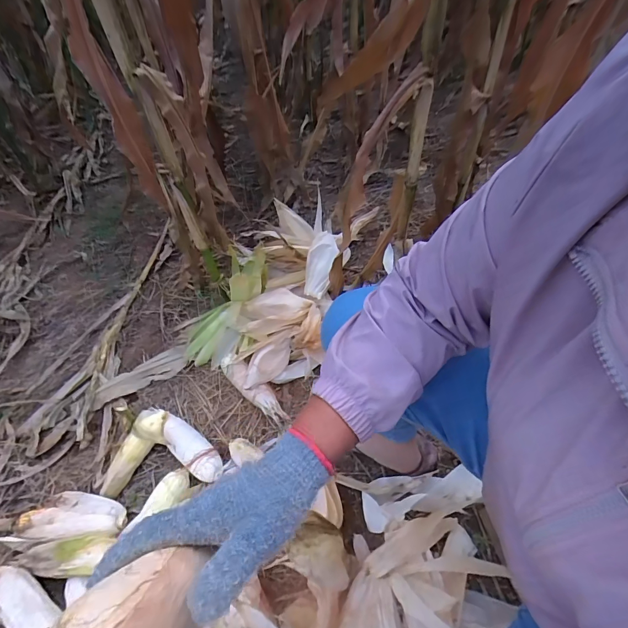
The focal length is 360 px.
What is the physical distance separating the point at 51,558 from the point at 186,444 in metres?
0.30

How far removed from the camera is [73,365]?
114.2 centimetres

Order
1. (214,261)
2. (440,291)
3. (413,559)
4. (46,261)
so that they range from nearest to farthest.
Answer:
(440,291), (413,559), (214,261), (46,261)

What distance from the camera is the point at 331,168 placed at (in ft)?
5.45

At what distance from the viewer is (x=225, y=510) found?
0.27 m

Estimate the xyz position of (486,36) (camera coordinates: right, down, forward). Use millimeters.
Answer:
(323, -519, 677)

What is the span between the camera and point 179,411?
3.103 ft

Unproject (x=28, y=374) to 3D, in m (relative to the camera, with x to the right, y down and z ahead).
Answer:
(-0.919, 0.194, 1.165)

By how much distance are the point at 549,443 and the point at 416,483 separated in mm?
559

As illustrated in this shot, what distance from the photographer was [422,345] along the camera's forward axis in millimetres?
346

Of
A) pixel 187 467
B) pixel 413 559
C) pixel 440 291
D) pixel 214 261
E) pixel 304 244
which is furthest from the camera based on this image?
pixel 214 261

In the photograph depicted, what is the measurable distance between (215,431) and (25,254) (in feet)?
5.20

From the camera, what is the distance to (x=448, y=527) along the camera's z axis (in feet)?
2.11

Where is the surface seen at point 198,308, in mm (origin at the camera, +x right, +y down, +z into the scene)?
(-387, -18, 1210)

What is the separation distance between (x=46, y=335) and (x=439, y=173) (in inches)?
54.79

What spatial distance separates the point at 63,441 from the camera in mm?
962

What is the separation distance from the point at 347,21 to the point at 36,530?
4.839 feet

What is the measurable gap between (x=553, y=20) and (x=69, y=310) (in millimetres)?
1630

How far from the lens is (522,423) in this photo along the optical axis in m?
0.27

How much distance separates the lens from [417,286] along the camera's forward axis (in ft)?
1.12

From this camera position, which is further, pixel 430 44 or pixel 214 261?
pixel 214 261

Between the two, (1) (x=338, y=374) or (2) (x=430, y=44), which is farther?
(2) (x=430, y=44)

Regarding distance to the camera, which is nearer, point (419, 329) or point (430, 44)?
point (419, 329)
